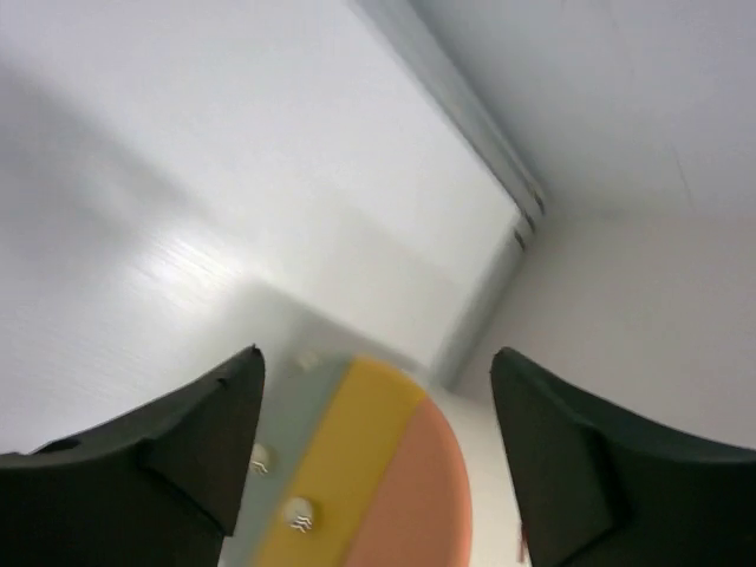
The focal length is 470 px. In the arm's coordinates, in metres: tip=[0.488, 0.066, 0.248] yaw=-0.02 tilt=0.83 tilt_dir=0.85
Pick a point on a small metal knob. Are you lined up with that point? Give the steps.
Small metal knob: pixel (298, 510)
Spot straight below the gripper: (181, 247)
Error right in the picture: about 0.026 m
Error up in the picture: about -0.165 m
Picture right, in the arm's axes = (cos(yaw), sin(yaw)) = (cos(-0.02), sin(-0.02)) = (1.000, -0.020)
Picture up, in the arm's axes = (-sin(yaw), cos(yaw)) = (0.020, 1.000)
Move = error right * picture right + error up * picture up = 0.026 * (1.000, -0.020) + (-0.165) * (0.020, 1.000) = (0.023, -0.166) m
New position = tip + move = (0.488, 0.066) + (0.023, -0.166) = (0.511, -0.100) m
Distance to move = sqrt(0.023^2 + (-0.166)^2) = 0.168 m
Lined up (within 0.02 m)? 0.168 >= 0.02, so no
